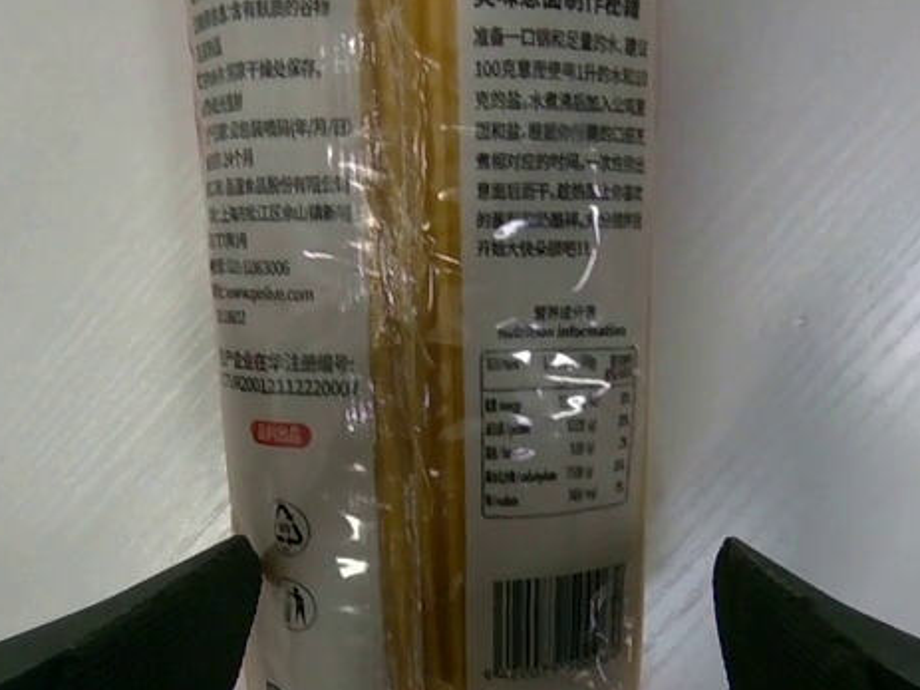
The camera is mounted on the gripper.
How far do I need to slide sideways to line up with the red logo near (267,434) in cm? Roughly is fine. Answer in a sentence. It's 4 centimetres left.
